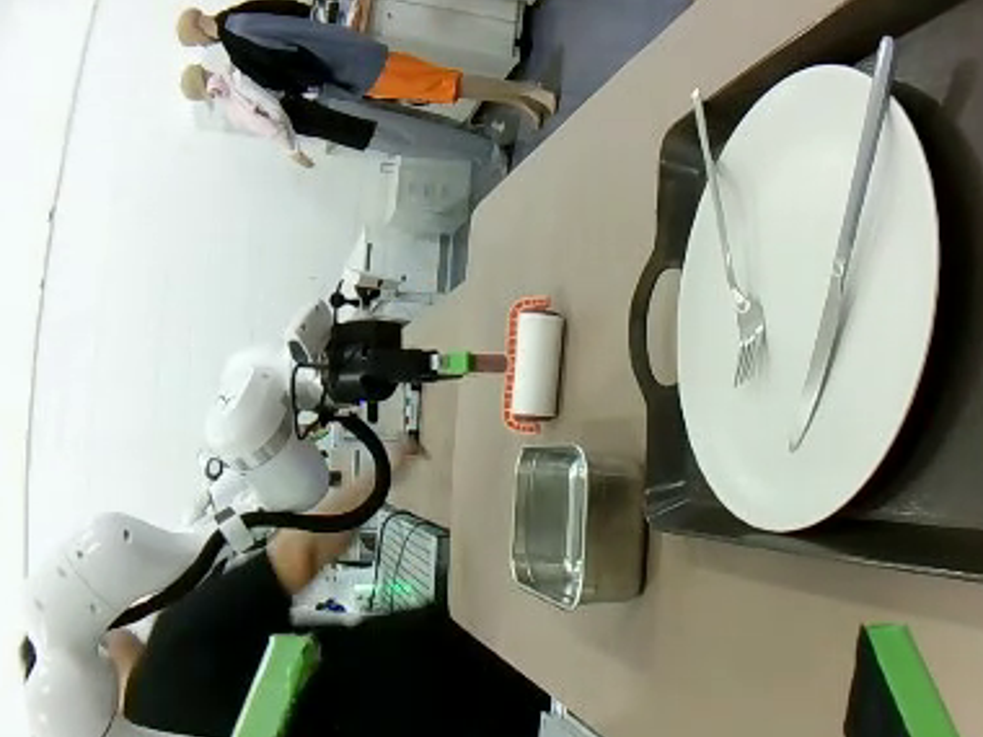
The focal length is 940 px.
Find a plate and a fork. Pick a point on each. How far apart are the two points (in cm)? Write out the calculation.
Plate: at (790, 156), depth ~ 52.8 cm
Fork: at (748, 311), depth ~ 56.0 cm
Gap in the image plane ~ 9.1 cm
Depth gap = 56.0 - 52.8 = 3.2 cm
Straight-line distance = sqrt(gap in the image plane**2 + depth gap**2) = sqrt(9.1**2 + 3.2**2) = 9.6 cm
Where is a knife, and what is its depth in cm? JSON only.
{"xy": [829, 329], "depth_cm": 48.0}
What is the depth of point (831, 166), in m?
0.491
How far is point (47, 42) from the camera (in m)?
4.743
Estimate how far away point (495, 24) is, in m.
4.502
